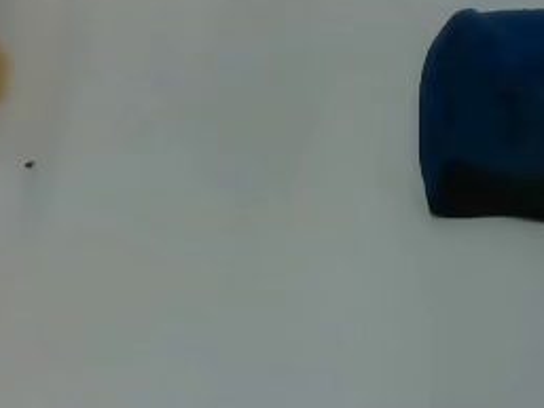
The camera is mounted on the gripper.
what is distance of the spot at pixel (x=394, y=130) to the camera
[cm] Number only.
61.4
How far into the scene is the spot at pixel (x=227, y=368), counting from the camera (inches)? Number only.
21.3
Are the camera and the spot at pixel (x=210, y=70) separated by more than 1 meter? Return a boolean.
false
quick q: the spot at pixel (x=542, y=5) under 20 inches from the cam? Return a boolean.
false
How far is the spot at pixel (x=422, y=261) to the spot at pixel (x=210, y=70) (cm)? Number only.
14.9
